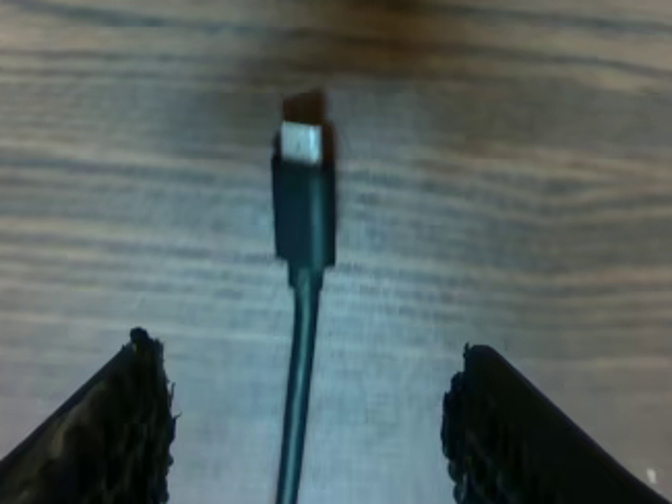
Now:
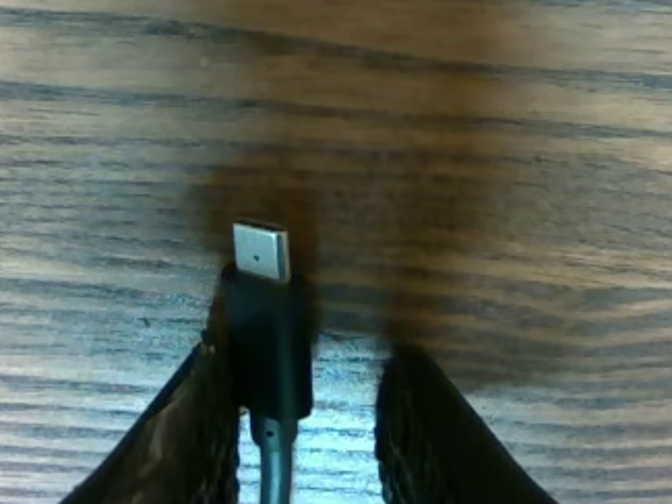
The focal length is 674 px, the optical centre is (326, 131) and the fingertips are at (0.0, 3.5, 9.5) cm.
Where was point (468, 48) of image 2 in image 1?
out of view
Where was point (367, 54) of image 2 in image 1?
out of view
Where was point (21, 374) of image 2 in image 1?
[119, 240]
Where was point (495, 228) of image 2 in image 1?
[482, 131]
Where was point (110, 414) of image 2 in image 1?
[185, 272]
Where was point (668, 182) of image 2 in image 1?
[611, 100]
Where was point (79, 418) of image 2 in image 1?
[160, 275]
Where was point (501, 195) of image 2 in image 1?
[487, 106]
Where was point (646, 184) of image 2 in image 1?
[594, 101]
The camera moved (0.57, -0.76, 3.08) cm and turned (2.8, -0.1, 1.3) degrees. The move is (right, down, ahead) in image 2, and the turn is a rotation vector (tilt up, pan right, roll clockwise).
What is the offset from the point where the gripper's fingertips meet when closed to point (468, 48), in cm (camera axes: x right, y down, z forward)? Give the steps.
In image 1: out of view, so can't triangulate
Depth by eye ≈ 8.3 cm
Right of the camera = (x - centre x) · depth / focal length = (468 - 326) · 8.3 / 674 = 1.7 cm
Down from the camera = (y - centre y) · depth / focal length = (48 - 131) · 8.3 / 674 = -1.0 cm
From the fingertips = (right, down, depth) - fingertips = (1.7, -1.0, 8.3) - (0.0, 3.5, 9.5) = (1.7, -4.5, -1.2) cm
Between the fingers? no
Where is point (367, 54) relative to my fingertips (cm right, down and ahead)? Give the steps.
In image 1: out of view, so can't triangulate
Depth by eye ≈ 8.3 cm
Right of the camera = (x - centre x) · depth / focal length = (367 - 326) · 8.3 / 674 = 0.5 cm
Down from the camera = (y - centre y) · depth / focal length = (54 - 131) · 8.3 / 674 = -0.9 cm
From the fingertips = (right, down, depth) - fingertips = (0.5, -0.9, 8.3) - (0.0, 3.5, 9.5) = (0.5, -4.4, -1.2) cm
Between the fingers? no
